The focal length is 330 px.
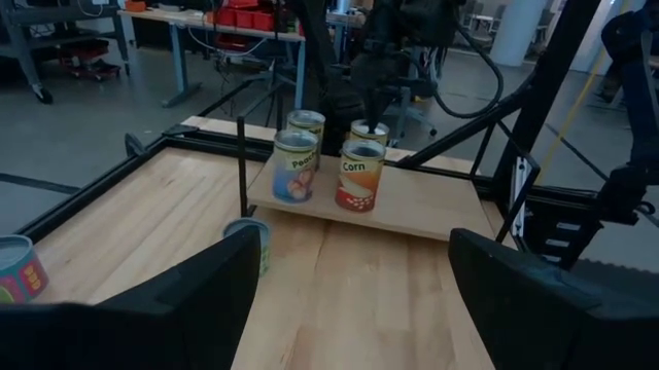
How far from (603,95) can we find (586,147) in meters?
2.537

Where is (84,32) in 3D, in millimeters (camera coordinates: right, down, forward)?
(-2774, -1756, 3704)

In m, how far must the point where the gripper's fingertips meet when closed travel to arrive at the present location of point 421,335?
0.363

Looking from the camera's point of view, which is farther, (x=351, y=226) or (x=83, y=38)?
(x=83, y=38)

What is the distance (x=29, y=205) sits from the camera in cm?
190.3

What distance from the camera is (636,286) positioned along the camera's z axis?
183.5 cm

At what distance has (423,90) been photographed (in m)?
0.499

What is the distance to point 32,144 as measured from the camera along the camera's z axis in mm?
2481

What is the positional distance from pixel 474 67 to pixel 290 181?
564.8 cm

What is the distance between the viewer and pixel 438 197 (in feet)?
2.004

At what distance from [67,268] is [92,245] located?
0.156 ft

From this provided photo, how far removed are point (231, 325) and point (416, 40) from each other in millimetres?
469

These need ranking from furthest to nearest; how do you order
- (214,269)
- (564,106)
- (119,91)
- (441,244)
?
(564,106)
(119,91)
(441,244)
(214,269)

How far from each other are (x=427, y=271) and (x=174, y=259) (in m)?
0.376

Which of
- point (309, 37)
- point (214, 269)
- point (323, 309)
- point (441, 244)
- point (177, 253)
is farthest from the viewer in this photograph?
point (309, 37)

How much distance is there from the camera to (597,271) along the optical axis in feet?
6.232

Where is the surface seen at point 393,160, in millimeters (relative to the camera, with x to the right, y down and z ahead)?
(137, -61, 738)

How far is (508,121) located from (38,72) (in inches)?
193.09

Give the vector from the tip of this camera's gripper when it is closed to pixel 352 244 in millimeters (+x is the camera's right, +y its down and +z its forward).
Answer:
(24, 73, 438)

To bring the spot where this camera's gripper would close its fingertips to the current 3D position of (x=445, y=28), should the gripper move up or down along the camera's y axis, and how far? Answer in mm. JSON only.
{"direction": "up", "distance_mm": 237}

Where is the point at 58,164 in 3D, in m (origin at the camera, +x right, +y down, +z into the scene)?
(-1.896, -0.162, 2.284)

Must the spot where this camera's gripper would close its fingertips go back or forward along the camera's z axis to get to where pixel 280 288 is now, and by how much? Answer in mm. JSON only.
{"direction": "forward", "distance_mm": 344}

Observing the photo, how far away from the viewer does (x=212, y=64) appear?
4.838m

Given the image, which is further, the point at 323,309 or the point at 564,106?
the point at 564,106

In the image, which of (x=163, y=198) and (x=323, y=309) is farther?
(x=163, y=198)

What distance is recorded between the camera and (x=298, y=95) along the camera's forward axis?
3.284m

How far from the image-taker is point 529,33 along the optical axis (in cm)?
489.8
